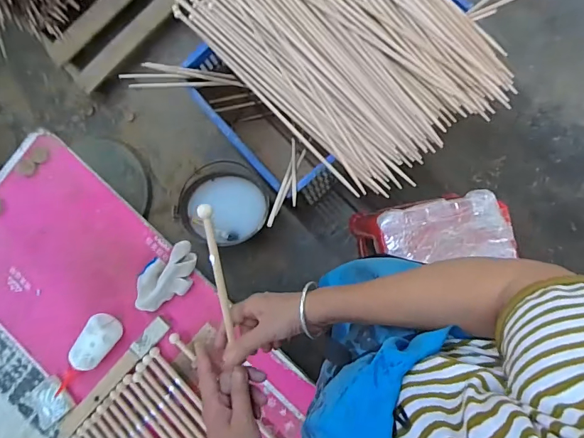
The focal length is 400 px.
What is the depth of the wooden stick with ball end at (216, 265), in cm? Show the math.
Edge pixels: (202, 203), (234, 338)
True size ≈ 17.0 cm
Apparent size = √((234 - 202)² + (338 - 203)²) = 139 px
Distance from the camera = focal length × true size / apparent size = 400 × 17.0 / 139 = 48.9 cm
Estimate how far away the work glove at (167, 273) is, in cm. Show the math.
Edge pixels: (135, 302), (197, 256)
True size ≈ 14.6 cm
Apparent size = √((197 - 135)² + (302 - 256)²) = 77 px
Distance from the camera = focal length × true size / apparent size = 400 × 14.6 / 77 = 75.8 cm
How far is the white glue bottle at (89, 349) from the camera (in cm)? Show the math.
Edge pixels: (111, 314), (56, 396)
True size ≈ 18.7 cm
Apparent size = √((111 - 56)² + (396 - 314)²) = 99 px
Distance from the camera = focal length × true size / apparent size = 400 × 18.7 / 99 = 75.6 cm
